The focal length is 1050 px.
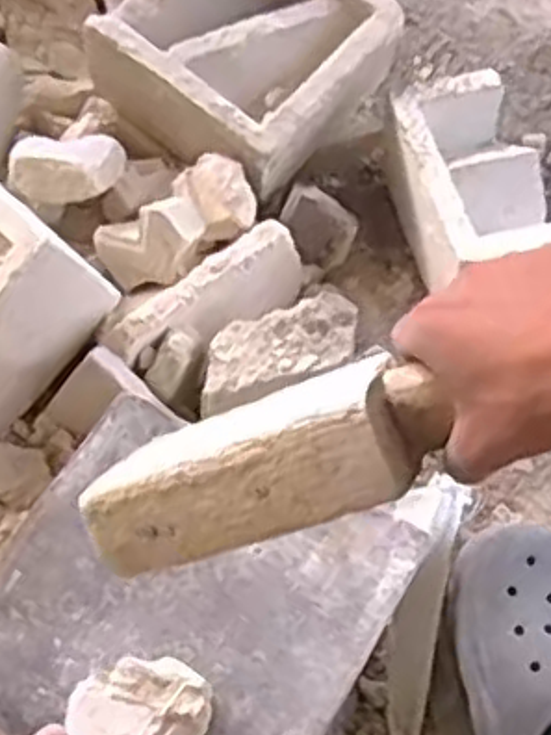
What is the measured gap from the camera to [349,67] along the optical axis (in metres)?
0.89

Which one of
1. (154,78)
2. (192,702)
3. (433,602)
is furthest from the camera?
(154,78)

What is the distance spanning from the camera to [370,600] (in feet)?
2.16

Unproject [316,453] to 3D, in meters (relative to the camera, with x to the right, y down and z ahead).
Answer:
(0.017, 0.036, 0.434)

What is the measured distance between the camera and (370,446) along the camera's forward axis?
0.43 m

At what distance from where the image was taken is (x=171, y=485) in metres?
0.45

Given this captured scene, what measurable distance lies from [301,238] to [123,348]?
19.2 centimetres

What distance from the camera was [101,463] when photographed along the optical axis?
72.4 centimetres

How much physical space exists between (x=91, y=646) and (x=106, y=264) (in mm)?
333

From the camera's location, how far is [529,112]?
1.00 metres

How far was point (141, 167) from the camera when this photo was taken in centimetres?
91.4

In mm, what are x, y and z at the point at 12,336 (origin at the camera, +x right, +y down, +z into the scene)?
(-193, -22, 766)

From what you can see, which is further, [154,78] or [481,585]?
[154,78]

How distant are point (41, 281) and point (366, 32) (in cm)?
35.4

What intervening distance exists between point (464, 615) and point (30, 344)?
0.37 m

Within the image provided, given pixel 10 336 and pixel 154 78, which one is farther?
pixel 154 78

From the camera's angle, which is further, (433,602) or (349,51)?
(349,51)

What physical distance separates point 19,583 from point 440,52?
678mm

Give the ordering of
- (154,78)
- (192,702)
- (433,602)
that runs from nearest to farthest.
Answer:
(192,702) → (433,602) → (154,78)

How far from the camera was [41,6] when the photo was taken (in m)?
1.08

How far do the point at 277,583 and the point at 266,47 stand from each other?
1.502 feet

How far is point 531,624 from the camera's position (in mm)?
640

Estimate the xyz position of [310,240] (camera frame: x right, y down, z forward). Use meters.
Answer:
(0.029, -0.105, 0.883)
